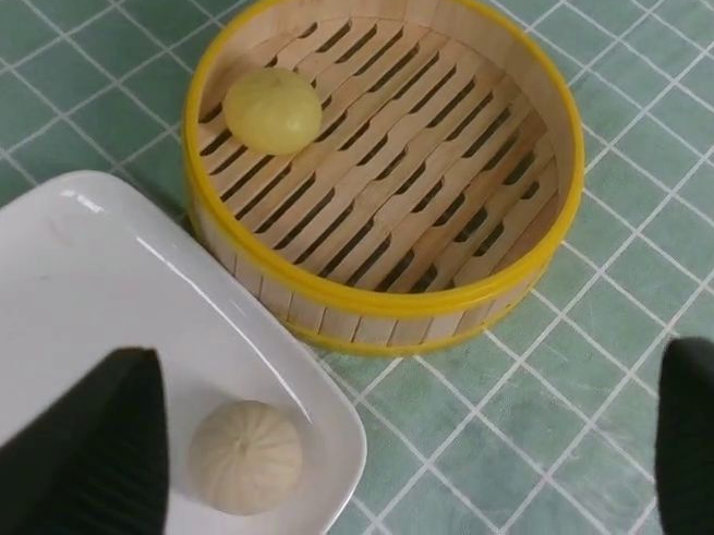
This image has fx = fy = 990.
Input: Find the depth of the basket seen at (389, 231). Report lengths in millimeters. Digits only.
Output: 554
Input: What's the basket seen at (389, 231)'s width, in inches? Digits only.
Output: 9.0
